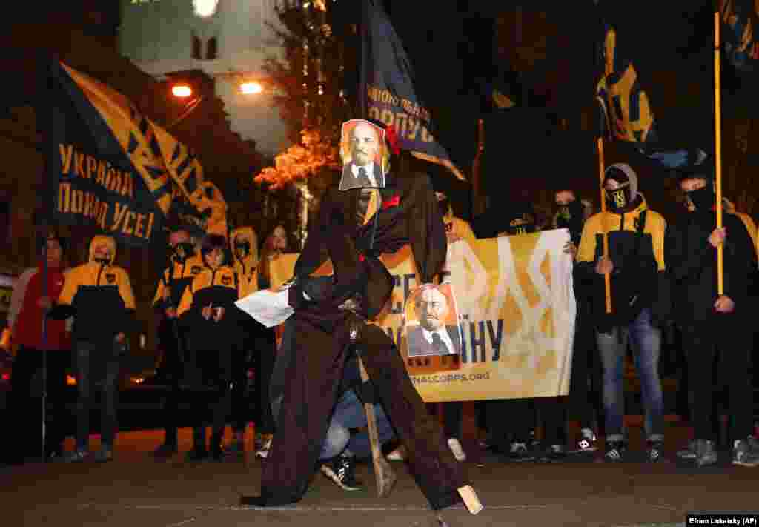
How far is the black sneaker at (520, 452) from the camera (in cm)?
856.2
